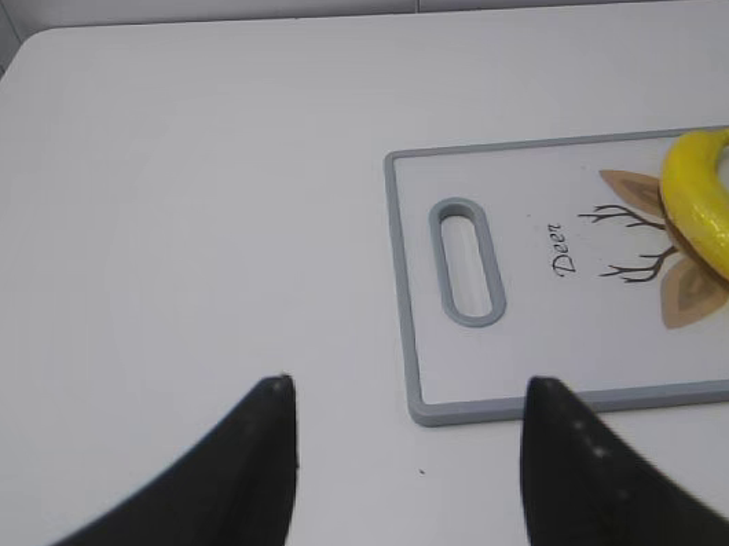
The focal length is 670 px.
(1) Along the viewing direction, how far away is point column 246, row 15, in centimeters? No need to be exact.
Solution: Relative to the camera, point column 246, row 15 sits at a depth of 66 cm.
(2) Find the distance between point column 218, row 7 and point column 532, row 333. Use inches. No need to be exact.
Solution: The actual distance between point column 218, row 7 and point column 532, row 333 is close to 18 in.
